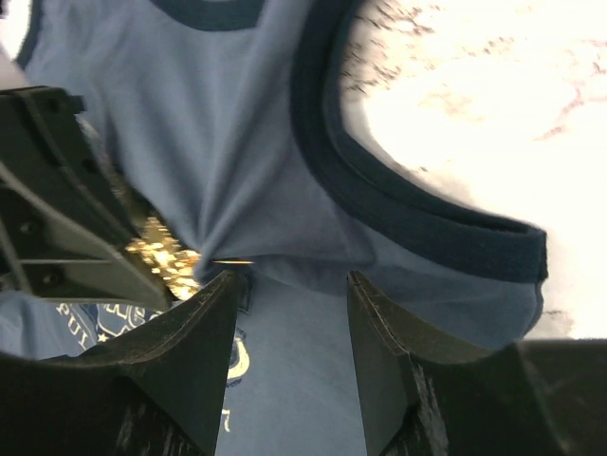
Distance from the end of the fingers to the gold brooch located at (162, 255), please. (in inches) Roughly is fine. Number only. 3
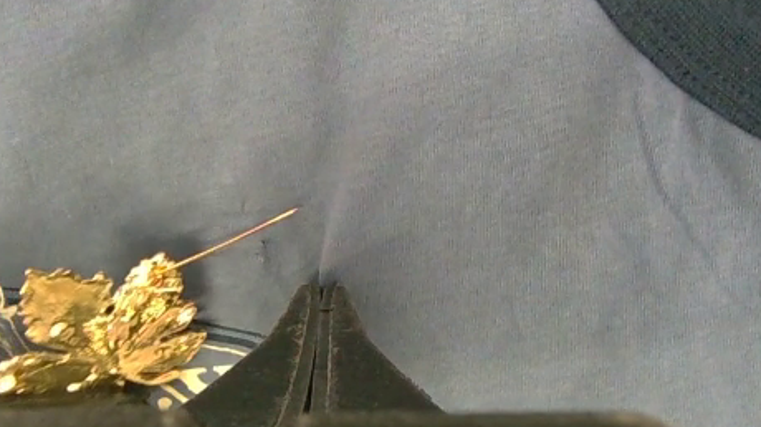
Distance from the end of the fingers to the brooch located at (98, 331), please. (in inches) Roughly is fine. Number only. 2
